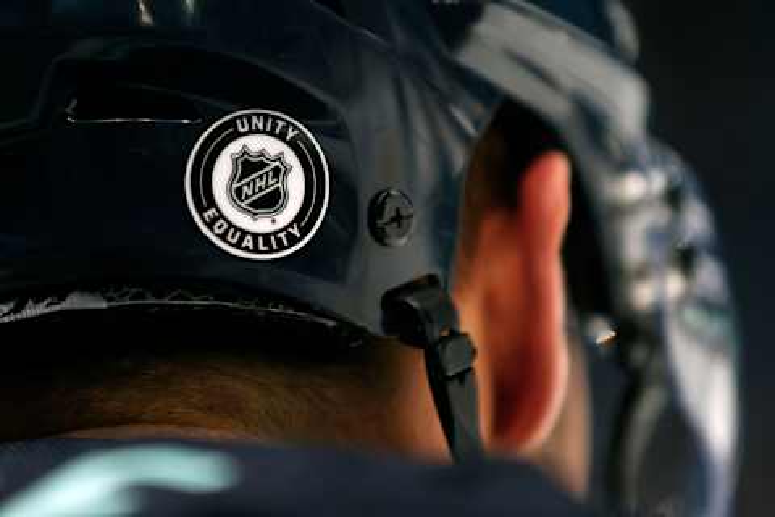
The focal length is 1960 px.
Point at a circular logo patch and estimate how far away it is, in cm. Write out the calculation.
Pixel: (257, 184)
Edge pixels: (238, 113), (278, 257)
Size in the image = sqrt((278 - 238)^2 + (257 - 113)^2) = 149 px
Actual size ≈ 3.2 cm
Distance from the camera = focal length * actual size / size in the image = 1960 * 3.2 / 149 = 42.1 cm
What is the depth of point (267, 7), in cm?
43.0
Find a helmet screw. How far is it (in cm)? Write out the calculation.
Pixel: (391, 217)
Edge pixels: (389, 189), (393, 246)
Size in the image = sqrt((393 - 389)^2 + (246 - 189)^2) = 57 px
Actual size ≈ 1.3 cm
Distance from the camera = focal length * actual size / size in the image = 1960 * 1.3 / 57 = 44.7 cm
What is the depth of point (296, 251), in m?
0.43
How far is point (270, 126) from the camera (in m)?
0.42
